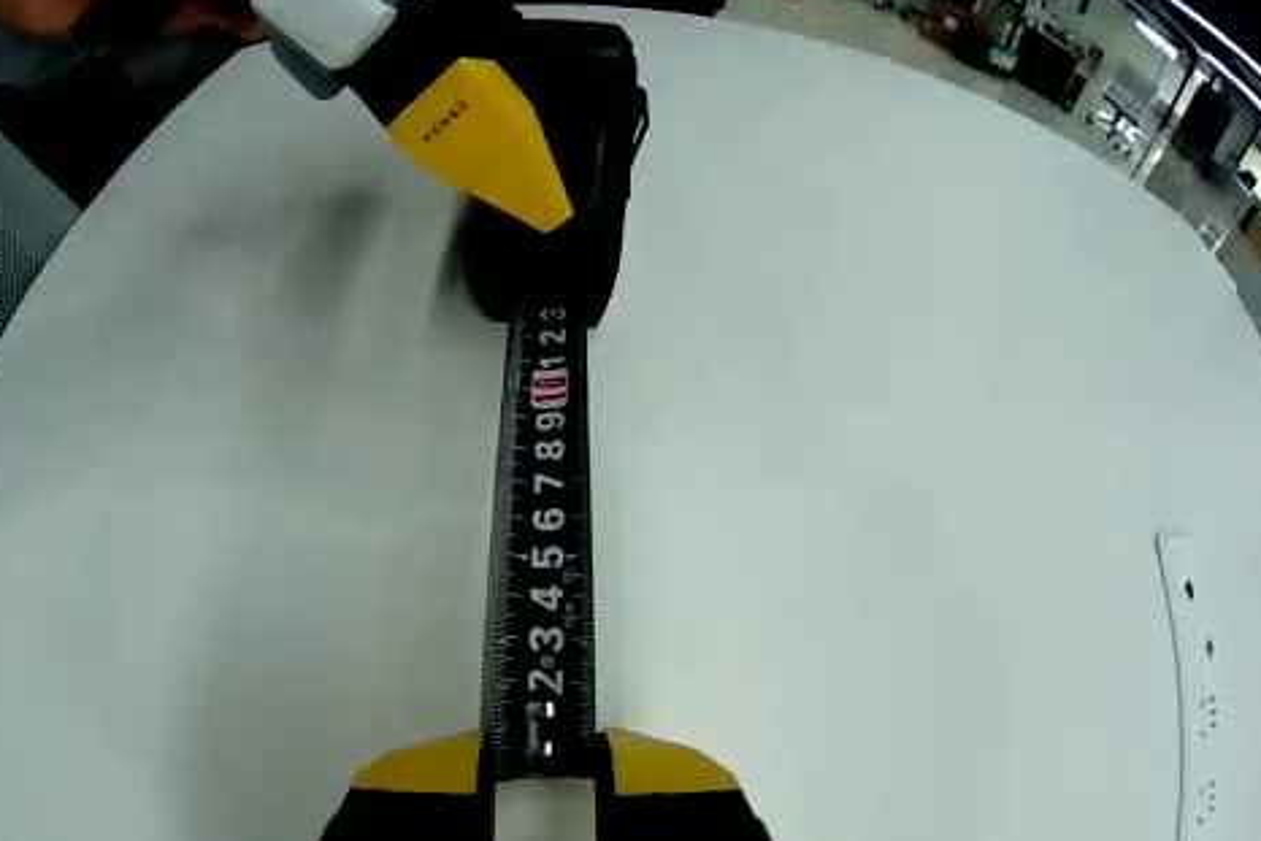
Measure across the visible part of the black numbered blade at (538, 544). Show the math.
True span ≈ 2.2 cm
Opposite edges: (493, 544), (591, 544)
Span in the image = 591 - 493 = 98 px
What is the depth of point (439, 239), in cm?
20.5
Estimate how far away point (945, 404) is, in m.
0.172
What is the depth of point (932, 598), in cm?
14.0
